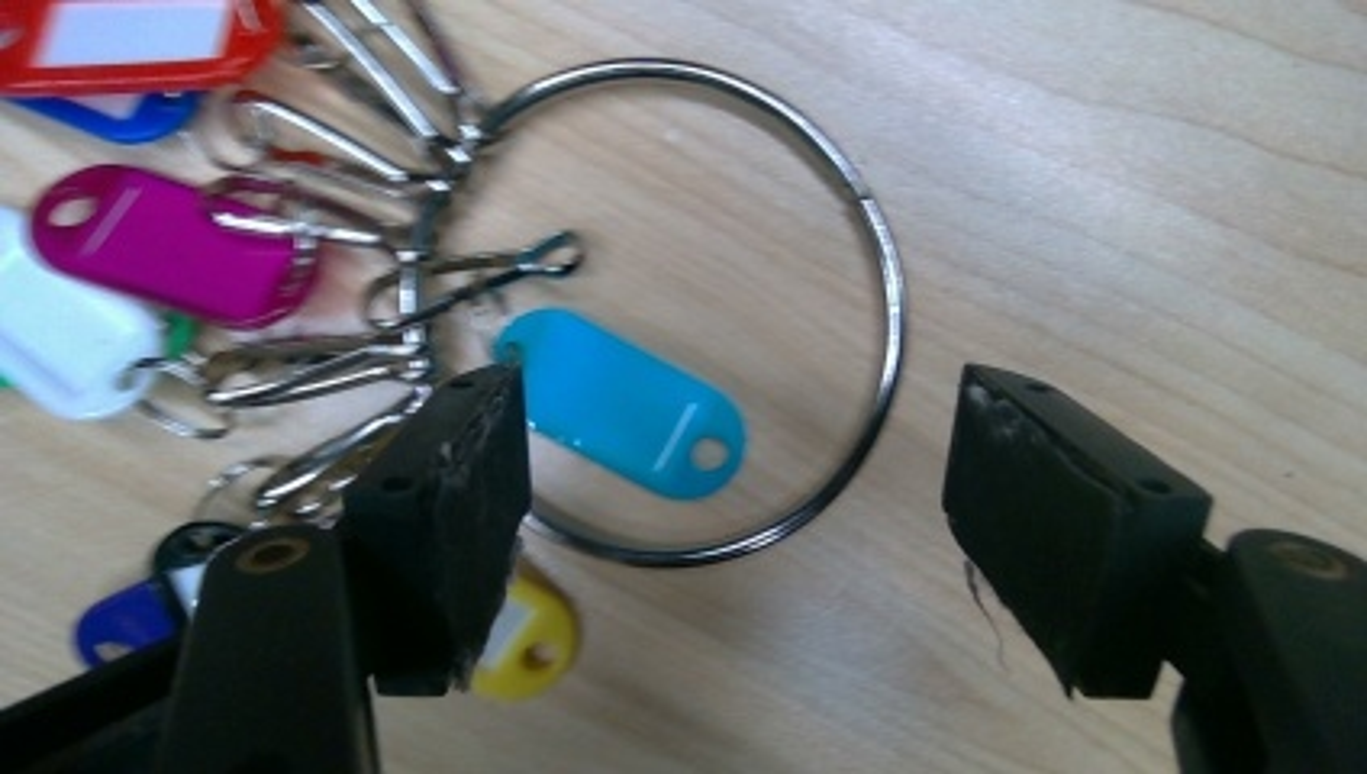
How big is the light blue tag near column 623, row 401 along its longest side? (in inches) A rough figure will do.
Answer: 2 inches.
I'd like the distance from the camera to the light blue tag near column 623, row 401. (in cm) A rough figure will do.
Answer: Close to 12 centimeters.
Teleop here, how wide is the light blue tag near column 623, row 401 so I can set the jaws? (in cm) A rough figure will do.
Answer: My estimate is 2 centimeters.
